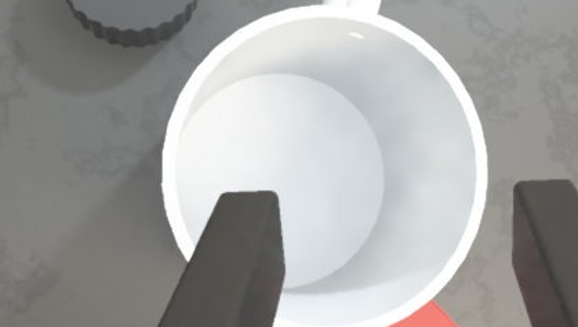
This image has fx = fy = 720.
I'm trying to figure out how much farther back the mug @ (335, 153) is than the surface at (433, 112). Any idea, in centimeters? around 6.5 cm
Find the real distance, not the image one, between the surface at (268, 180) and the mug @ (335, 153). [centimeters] around 2.9 cm
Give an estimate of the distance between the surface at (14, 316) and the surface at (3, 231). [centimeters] around 3.0 cm
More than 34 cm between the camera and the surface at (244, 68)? no
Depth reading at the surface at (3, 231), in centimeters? around 27.5 cm
